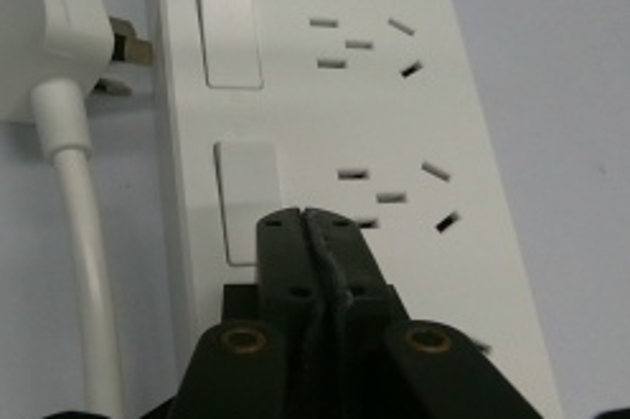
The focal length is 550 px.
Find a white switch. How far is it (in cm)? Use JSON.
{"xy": [224, 3], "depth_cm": 14.0}
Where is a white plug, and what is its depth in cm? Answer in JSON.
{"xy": [44, 36], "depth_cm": 11.3}
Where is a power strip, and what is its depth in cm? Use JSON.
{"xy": [318, 102], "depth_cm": 13.8}
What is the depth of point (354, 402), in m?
0.079
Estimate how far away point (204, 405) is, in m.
0.062
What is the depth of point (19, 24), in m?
0.121
